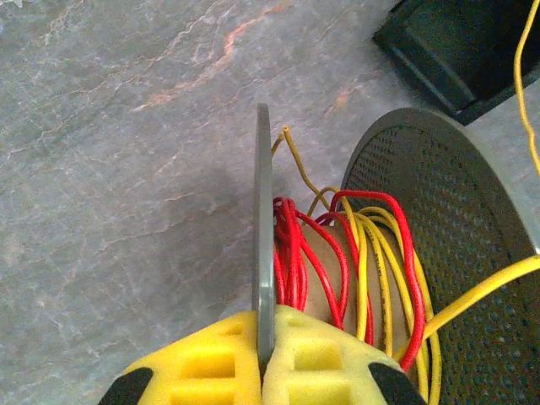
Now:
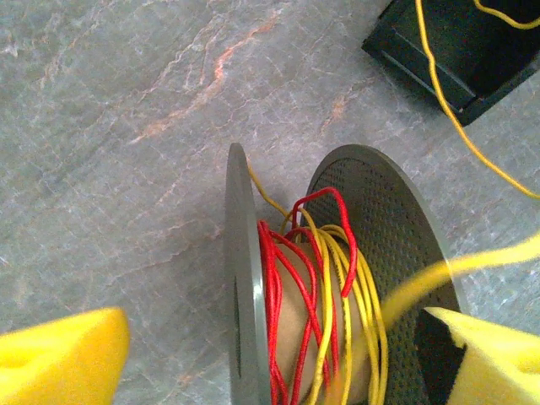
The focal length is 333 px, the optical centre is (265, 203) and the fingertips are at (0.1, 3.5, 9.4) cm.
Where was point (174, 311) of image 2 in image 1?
[164, 281]
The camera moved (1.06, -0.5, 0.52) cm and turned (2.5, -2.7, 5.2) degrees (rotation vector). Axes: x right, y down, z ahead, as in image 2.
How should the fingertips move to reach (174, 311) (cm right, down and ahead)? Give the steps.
Same point in image 1: (164, 281)
Lens distortion: small
Without the rotation = (164, 281) rotated by (-2.5, 2.7, -5.2) degrees = (188, 304)
Shift in x = 188 − 174 = 14 px
Pixels from centre = 188 − 265 = -77 px
Depth = (focal length × move right − pixels from centre × move ahead) / shift = (333 × 1.06 − (-77) × 0.52) / 14 = (352.98 − (-40.04)) / 14 = 393.02 / 14 = 28.1 cm
Right of the camera = (x − centre x) × depth / focal length = (174 − 265) × 28.1 / 333 = -7.7 cm
Down from the camera = (y − centre y) × depth / focal length = (311 − 203) × 28.1 / 333 = 9.1 cm
From the fingertips = (right, down, depth) − fingertips = (-7.7, 9.1, 28.1) − (0.1, 3.5, 9.4) = (-7.8, 5.6, 18.7) cm
Would closing now pinch that exact spot? no
